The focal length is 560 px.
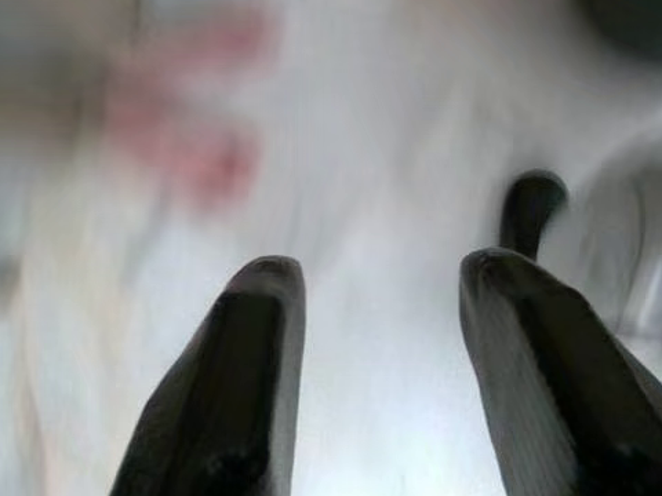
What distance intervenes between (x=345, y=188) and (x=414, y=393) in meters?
0.249

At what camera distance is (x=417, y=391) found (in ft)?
2.109

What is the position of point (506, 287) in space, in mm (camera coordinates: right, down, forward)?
(25, 6, 81)

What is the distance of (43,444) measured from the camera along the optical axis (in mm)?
722

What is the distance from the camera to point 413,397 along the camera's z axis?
2.112ft

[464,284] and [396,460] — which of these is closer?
[464,284]

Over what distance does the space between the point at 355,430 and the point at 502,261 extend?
0.599 m

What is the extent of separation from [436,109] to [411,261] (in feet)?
0.586

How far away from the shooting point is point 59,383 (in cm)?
71.7

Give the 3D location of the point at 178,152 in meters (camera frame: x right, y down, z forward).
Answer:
(-0.185, -0.118, 0.684)

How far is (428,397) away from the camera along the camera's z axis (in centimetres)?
64.2

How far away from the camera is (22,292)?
73.5 centimetres

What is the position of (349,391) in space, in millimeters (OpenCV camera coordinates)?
(22, 165, 654)

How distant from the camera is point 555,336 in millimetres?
68

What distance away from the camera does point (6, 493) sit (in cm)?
73.5

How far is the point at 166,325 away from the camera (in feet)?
2.262

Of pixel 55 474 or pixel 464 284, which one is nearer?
pixel 464 284

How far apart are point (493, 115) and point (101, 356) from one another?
55.6 centimetres

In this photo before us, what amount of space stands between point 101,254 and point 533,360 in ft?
2.341

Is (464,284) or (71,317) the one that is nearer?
(464,284)

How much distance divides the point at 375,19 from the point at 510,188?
0.844 ft
